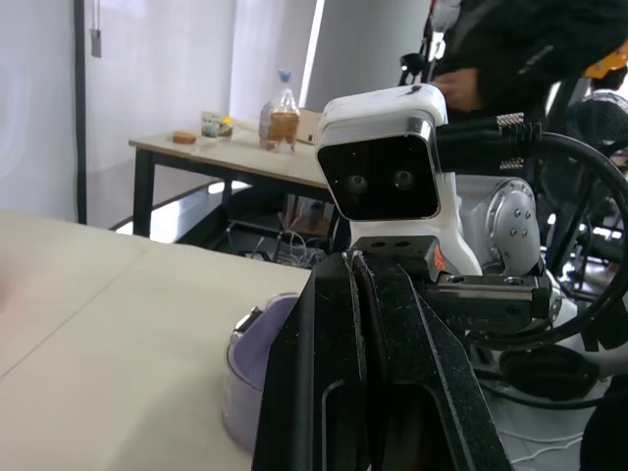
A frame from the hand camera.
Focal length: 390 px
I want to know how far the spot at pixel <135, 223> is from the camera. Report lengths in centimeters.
109.8 centimeters
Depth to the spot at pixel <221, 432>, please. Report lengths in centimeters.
31.4 centimeters
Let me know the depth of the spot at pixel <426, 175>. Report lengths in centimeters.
13.7 centimeters
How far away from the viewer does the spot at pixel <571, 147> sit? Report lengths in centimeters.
12.3 centimeters
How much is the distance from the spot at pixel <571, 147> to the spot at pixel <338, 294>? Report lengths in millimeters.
102 millimeters
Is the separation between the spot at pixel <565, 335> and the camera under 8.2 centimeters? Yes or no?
no
